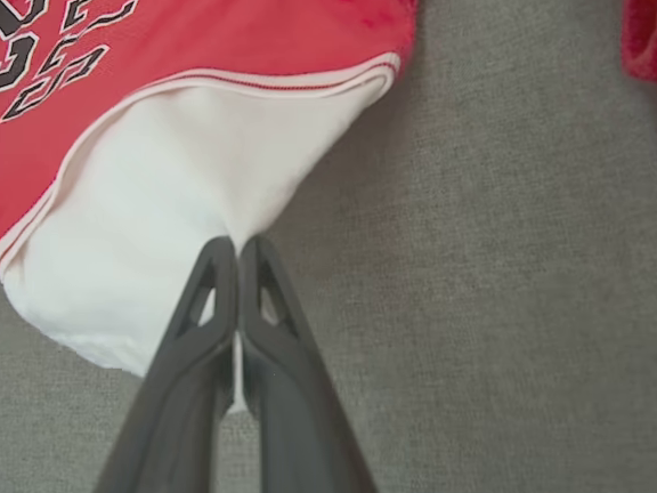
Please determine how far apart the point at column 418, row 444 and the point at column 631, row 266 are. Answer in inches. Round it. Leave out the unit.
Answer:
3
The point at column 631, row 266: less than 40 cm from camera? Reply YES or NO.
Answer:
YES.
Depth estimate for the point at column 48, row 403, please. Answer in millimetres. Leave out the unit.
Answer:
230
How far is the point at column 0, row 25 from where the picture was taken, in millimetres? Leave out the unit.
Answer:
305
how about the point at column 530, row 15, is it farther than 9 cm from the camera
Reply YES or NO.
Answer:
YES.
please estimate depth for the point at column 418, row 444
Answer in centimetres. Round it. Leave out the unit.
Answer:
17
